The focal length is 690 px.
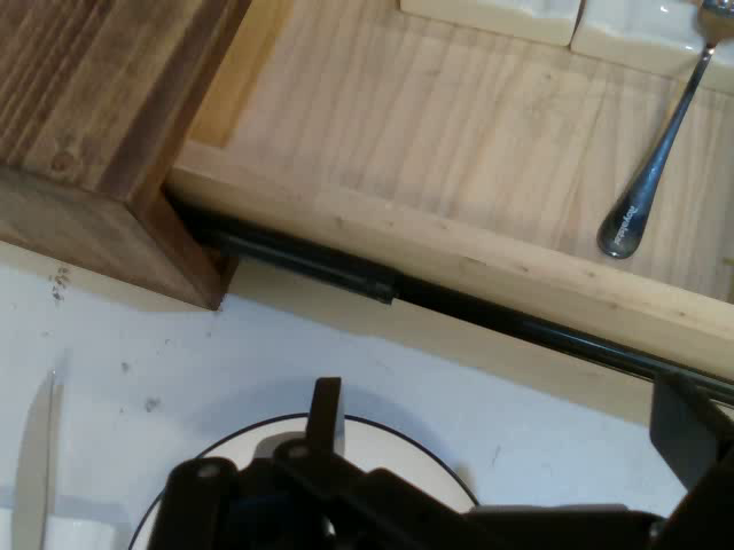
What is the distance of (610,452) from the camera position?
0.36 meters

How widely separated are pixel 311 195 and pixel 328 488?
7.48 inches

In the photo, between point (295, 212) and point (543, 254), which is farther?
point (295, 212)

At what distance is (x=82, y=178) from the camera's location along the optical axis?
10.76 inches

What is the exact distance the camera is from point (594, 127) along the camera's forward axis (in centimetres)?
40.4

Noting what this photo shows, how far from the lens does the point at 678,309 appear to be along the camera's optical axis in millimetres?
267

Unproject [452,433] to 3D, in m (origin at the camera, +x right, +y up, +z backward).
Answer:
(0.045, -0.084, -0.366)

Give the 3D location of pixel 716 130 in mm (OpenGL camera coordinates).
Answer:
(199, 83, -400)

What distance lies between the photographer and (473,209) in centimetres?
39.0

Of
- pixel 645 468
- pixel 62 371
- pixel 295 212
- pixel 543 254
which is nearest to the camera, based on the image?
pixel 543 254

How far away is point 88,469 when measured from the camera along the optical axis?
369 mm

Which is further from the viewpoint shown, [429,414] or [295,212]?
[429,414]

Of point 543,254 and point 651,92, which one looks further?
point 651,92

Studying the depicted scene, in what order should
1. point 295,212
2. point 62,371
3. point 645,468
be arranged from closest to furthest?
point 295,212
point 645,468
point 62,371

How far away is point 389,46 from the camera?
16.83 inches

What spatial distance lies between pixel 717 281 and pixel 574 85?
0.14 metres

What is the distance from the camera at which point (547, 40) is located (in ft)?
1.37

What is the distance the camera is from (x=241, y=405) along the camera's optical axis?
1.238ft

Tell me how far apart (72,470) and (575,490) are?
26.0 centimetres

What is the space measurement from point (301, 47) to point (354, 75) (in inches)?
1.53

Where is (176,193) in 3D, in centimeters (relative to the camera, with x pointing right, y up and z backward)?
(-8.6, 3.7, -31.3)

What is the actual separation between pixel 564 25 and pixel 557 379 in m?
0.20

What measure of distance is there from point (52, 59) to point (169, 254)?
3.77 inches
